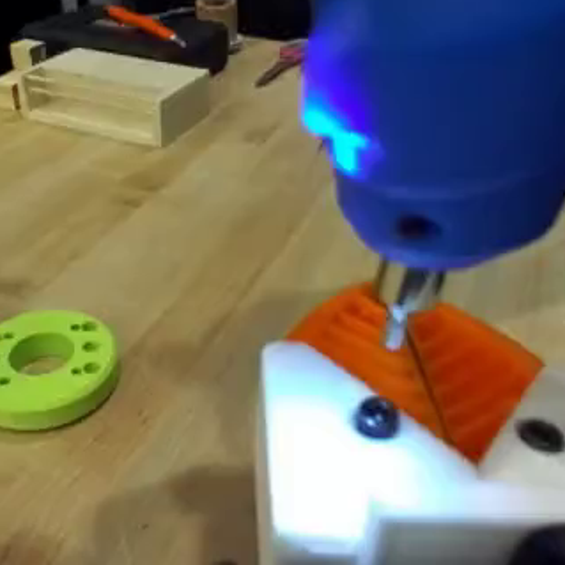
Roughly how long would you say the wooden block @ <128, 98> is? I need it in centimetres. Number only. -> 21.5
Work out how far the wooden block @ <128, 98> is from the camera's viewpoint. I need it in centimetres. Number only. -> 68.5
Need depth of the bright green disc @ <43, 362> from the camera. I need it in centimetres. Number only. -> 40.0
